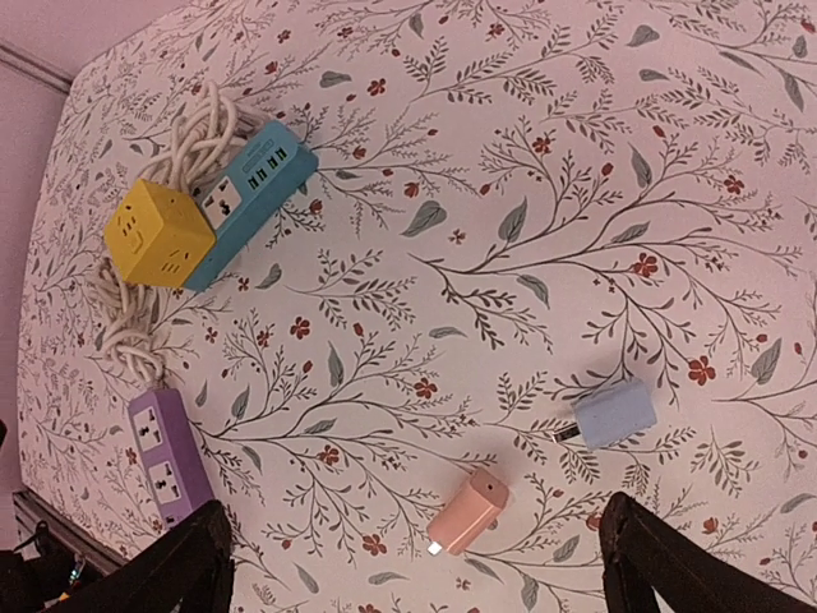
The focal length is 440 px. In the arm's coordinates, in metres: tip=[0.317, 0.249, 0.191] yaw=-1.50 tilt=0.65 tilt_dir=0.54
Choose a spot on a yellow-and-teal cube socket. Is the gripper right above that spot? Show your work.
Yellow-and-teal cube socket: at (273, 165)
Going straight down, the gripper lands at: (508, 424)
Error right in the image ≈ -0.159 m
Error up in the image ≈ 0.191 m
Image right, in the arm's axes = (cos(yaw), sin(yaw)) = (cos(-1.50), sin(-1.50)) = (0.071, -0.997)
Image up, in the arm's axes = (-sin(yaw), cos(yaw)) = (0.997, 0.071)
Move = error right · image right + error up · image up = -0.159 · (0.071, -0.997) + 0.191 · (0.997, 0.071) = (0.179, 0.172) m
New position = tip + move = (0.317, 0.249) + (0.179, 0.172) = (0.496, 0.421) m
Length of the move = √(0.179² + 0.172²) = 0.248 m
Lined up (within 0.02 m)? 0.248 ≥ 0.02, so no
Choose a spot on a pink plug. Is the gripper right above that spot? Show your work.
Pink plug: at (480, 498)
Going straight down, the gripper lands at: (508, 424)
Error right in the image ≈ -0.011 m
Error up in the image ≈ -0.036 m
Image right, in the arm's axes = (cos(yaw), sin(yaw)) = (cos(-1.50), sin(-1.50)) = (0.071, -0.997)
Image up, in the arm's axes = (-sin(yaw), cos(yaw)) = (0.997, 0.071)
Move = error right · image right + error up · image up = -0.011 · (0.071, -0.997) + (-0.036) · (0.997, 0.071) = (-0.037, 0.008) m
New position = tip + move = (0.317, 0.249) + (-0.037, 0.008) = (0.280, 0.257) m
Length of the move = √((-0.037)² + 0.008²) = 0.038 m
Lined up (within 0.02 m)? 0.038 ≥ 0.02, so no
